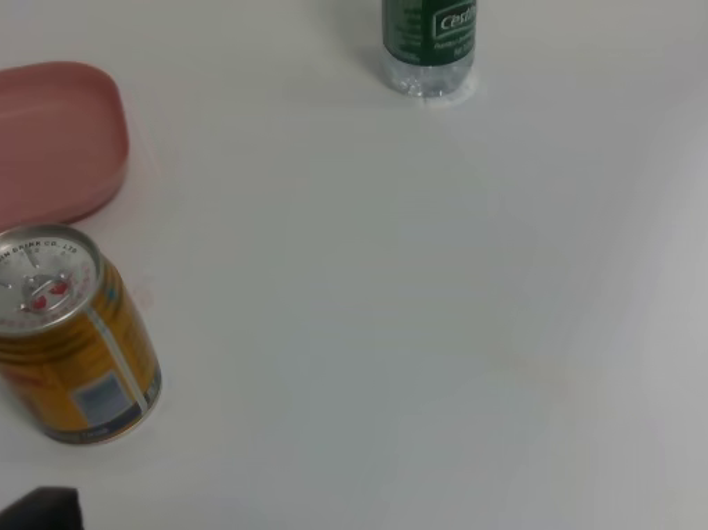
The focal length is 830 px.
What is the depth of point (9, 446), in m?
0.398
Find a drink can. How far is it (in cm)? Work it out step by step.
Location: (57, 340)
Edges: (4, 378), (124, 283)
Apparent span = √((124 − 4)² + (378 − 283)²) = 153 px
Physical span ≈ 6.1 cm
Distance from the camera = focal length × physical span / apparent span = 830 × 6.1 / 153 = 33.1 cm
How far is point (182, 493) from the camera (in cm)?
38.2
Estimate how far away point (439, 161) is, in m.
0.514
